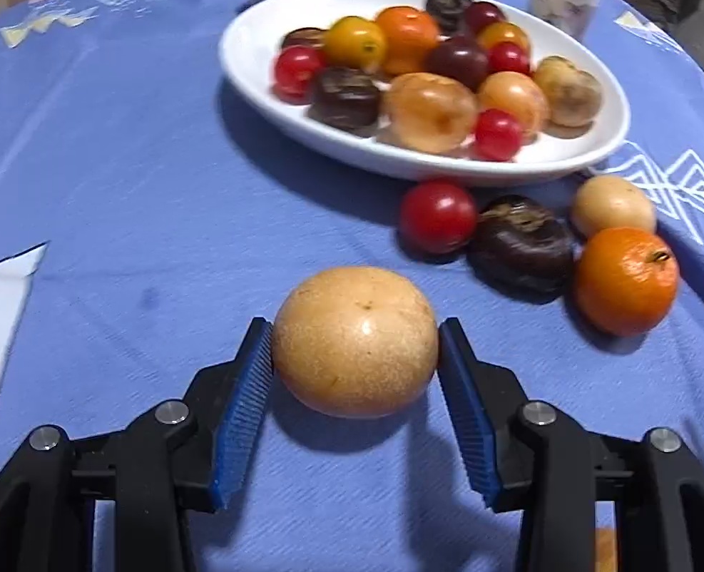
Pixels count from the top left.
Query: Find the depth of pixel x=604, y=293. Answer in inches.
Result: approx. 5.7 in
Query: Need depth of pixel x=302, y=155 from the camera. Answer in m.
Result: approx. 0.212 m
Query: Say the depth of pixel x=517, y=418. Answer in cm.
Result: approx. 7.9 cm
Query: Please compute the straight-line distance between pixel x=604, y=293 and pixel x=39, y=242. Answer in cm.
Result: approx. 24.6 cm
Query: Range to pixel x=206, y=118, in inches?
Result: approx. 9.0 in
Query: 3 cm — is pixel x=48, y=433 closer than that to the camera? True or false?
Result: false
